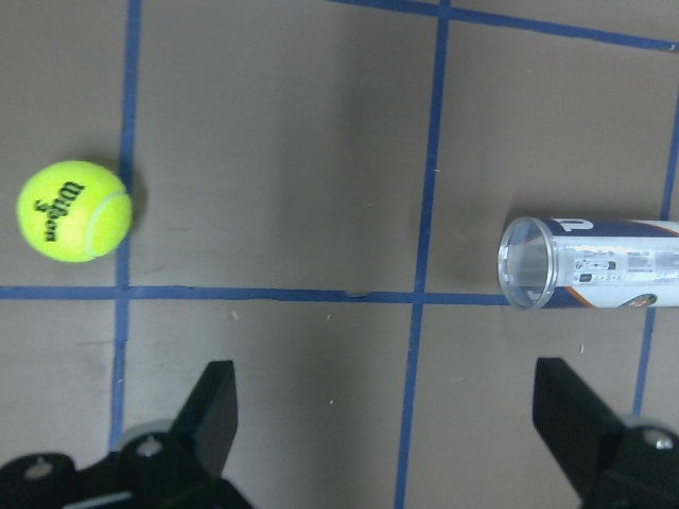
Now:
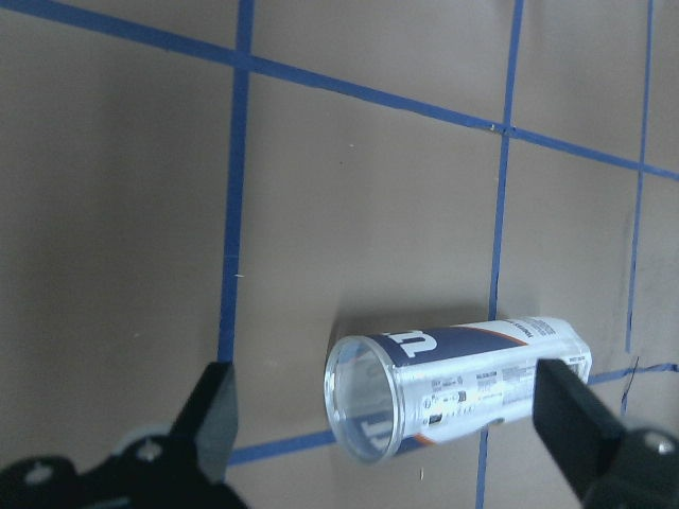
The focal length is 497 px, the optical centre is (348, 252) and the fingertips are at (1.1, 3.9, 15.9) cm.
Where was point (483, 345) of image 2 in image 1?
[638, 232]
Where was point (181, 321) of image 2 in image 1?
[396, 199]
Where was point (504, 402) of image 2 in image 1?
[655, 279]
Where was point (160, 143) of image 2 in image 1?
[383, 75]
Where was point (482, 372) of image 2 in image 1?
[634, 251]
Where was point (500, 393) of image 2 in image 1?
[650, 270]
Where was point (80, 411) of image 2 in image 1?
[331, 252]
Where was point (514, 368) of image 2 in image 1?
[668, 253]
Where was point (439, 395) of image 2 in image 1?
[590, 260]
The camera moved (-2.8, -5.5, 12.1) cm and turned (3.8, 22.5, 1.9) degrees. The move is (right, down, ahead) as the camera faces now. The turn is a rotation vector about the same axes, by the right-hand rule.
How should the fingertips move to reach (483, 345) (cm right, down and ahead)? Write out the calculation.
In image 1: (638, 232)
Lens distortion: small
Without the rotation = (638, 232) rotated by (-3.8, -22.5, -1.9) degrees = (415, 260)
Disparity in y = 260 - 345 = -85 px
Pixels from centre = 260 - 252 = 8 px
Depth = (focal length * move down - pixels from centre * move ahead) / disparity = (497 * (-5.5) - 8 * 12.1) / (-85) = (-2733.5 - 96.8) / (-85) = -2830.3 / (-85) = 33.3 cm
Right of the camera = (x - centre x) * depth / focal length = (483 - 348) * 33.3 / 497 = 9.0 cm
Down from the camera = (y - centre y) * depth / focal length = (345 - 252) * 33.3 / 497 = 6.2 cm
Offset = (right, down, depth) - fingertips = (9.0, 6.2, 33.3) - (1.1, 3.9, 15.9) = (7.9, 2.3, 17.4) cm
Is that point where the fingertips would close? no
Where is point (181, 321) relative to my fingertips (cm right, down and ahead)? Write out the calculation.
In image 1: (396, 199)
Lens distortion: small
Without the rotation = (396, 199) rotated by (-3.8, -22.5, -1.9) degrees = (195, 233)
Disparity in y = 233 - 321 = -88 px
Pixels from centre = 233 - 252 = -19 px
Depth = (focal length * move down - pixels from centre * move ahead) / disparity = (497 * (-5.5) - (-19) * 12.1) / (-88) = (-2733.5 - (-229.9)) / (-88) = -2503.6 / (-88) = 28.4 cm
Right of the camera = (x - centre x) * depth / focal length = (181 - 348) * 28.4 / 497 = -9.5 cm
Down from the camera = (y - centre y) * depth / focal length = (321 - 252) * 28.4 / 497 = 3.9 cm
Offset = (right, down, depth) - fingertips = (-9.5, 3.9, 28.4) - (1.1, 3.9, 15.9) = (-10.6, 0.0, 12.5) cm
Is that point where the fingertips would close? no
